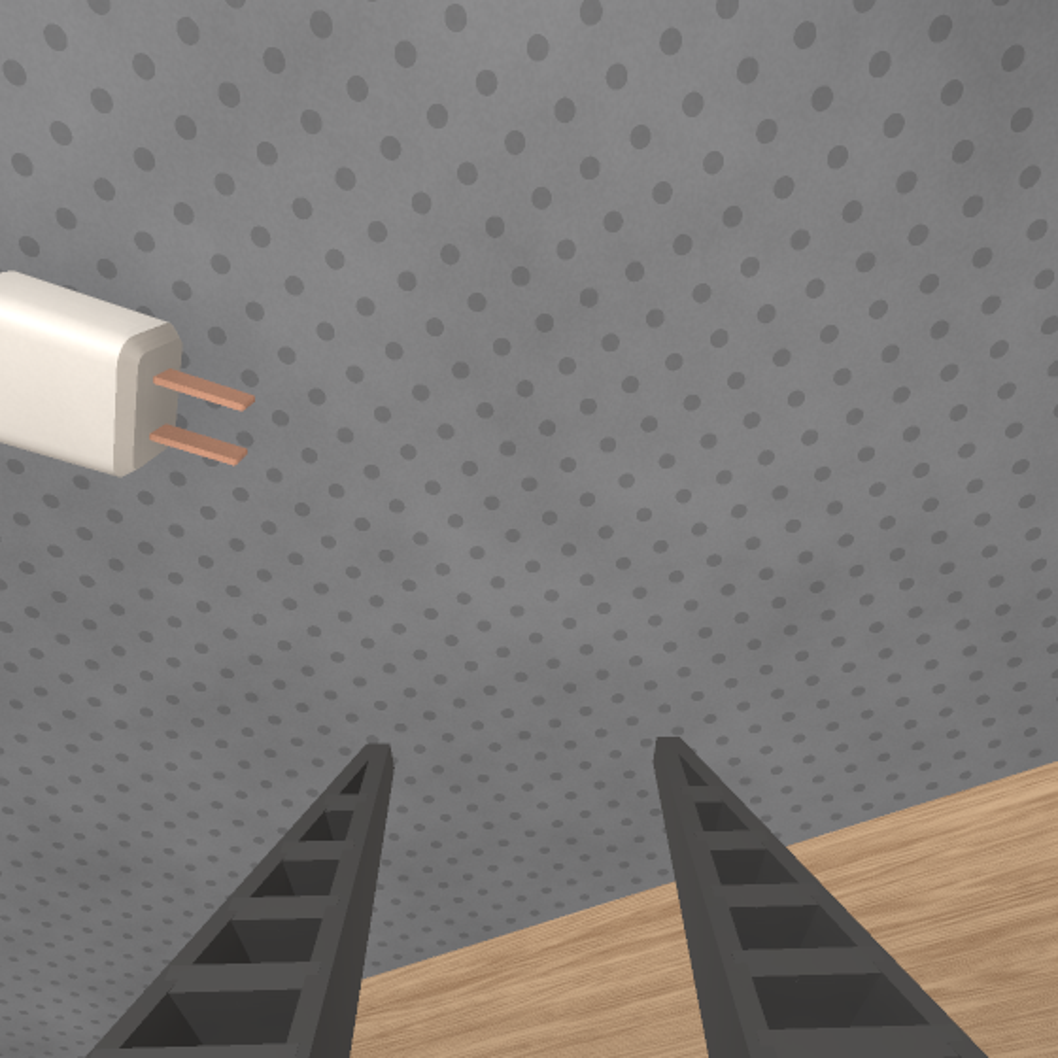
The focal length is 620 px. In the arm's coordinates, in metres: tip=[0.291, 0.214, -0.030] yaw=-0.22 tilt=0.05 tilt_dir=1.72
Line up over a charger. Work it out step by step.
Charger: at (97, 380)
Where the gripper would land: (524, 632)
Error right in the picture ≈ -0.079 m
Error up in the picture ≈ 0.077 m
Picture right, in the arm's axes = (cos(yaw), sin(yaw)) = (cos(-0.22), sin(-0.22)) = (0.976, -0.218)
Picture up, in the arm's axes = (-sin(yaw), cos(yaw)) = (0.218, 0.976)
Move = error right * picture right + error up * picture up = -0.079 * (0.976, -0.218) + 0.077 * (0.218, 0.976) = (-0.060, 0.092) m
Target = tip + move = (0.291, 0.214) + (-0.060, 0.092) = (0.231, 0.306) m
Distance to move = sqrt((-0.060)^2 + 0.092^2) = 0.110 m
Lined up already (within 0.02 m)? 0.110 >= 0.02, so no
